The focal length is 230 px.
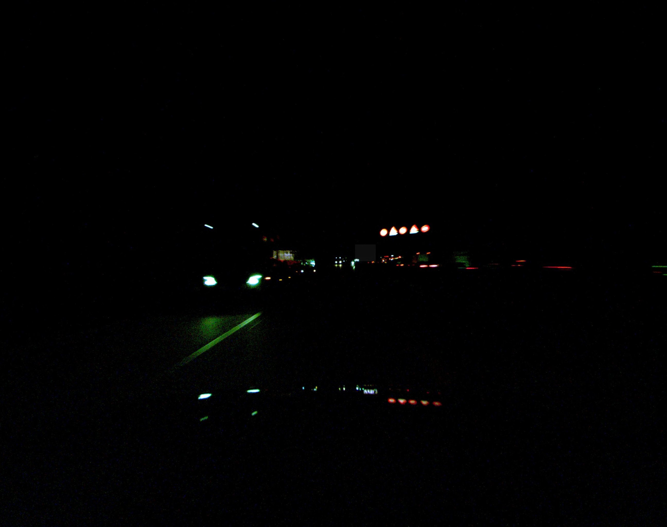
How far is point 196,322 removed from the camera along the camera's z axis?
23.0ft

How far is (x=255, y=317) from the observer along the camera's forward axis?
294 inches

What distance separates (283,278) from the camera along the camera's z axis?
43.0ft

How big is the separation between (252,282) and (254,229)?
2.16 metres

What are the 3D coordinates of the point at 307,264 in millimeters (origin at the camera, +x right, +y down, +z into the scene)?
(-2561, -122, 21635)

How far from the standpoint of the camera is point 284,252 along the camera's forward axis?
522 inches

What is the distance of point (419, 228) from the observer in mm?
42590

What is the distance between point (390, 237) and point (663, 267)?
38.5 meters

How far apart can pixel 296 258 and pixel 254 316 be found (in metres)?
9.25

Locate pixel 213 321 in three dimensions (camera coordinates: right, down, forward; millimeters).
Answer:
(-3695, 1682, 7159)

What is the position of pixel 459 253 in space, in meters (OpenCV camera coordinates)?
(15.58, -1.54, 29.33)

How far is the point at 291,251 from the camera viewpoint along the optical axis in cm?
1525

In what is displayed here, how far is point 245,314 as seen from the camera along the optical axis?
26.6 feet

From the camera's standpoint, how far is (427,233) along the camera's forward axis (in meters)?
43.1

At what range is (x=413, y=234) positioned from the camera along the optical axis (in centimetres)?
4313

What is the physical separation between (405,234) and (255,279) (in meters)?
38.2
